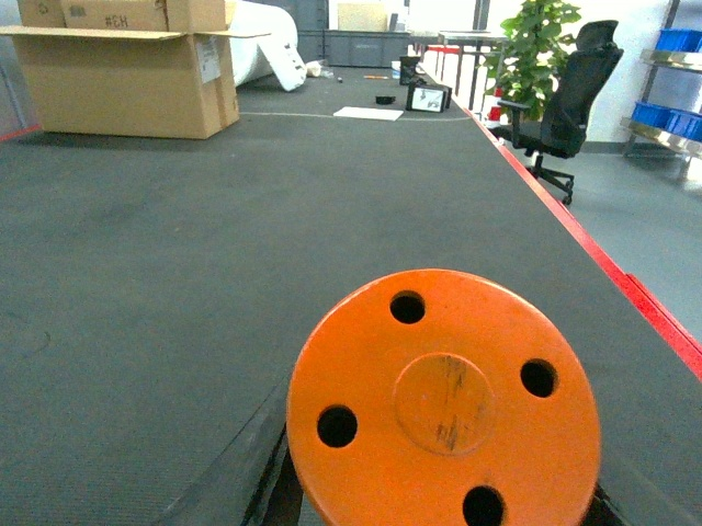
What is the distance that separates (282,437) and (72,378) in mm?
422

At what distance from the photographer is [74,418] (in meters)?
0.363

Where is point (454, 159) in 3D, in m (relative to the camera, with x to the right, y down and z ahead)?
(0.231, -0.274, 1.060)

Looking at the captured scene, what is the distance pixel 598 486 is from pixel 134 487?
1.109ft

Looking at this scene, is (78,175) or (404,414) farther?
(78,175)

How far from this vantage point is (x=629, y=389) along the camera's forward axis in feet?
1.353

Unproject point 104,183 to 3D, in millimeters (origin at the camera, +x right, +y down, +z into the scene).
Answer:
(-494, -175, 858)

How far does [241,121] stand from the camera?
4.421 feet

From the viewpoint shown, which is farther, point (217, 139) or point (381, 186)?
point (217, 139)

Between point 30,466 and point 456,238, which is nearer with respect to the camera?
point 30,466

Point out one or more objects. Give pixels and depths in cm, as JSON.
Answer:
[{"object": "orange cap", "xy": [444, 400], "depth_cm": 6.5}]

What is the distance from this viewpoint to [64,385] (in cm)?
39.5

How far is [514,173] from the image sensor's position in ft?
3.225

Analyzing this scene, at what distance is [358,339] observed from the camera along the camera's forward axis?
2.68 inches

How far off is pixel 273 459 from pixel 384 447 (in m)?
0.017

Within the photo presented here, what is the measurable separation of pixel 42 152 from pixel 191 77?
0.386 meters

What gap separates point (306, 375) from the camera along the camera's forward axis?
6.8 centimetres

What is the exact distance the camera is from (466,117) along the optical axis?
1478 mm
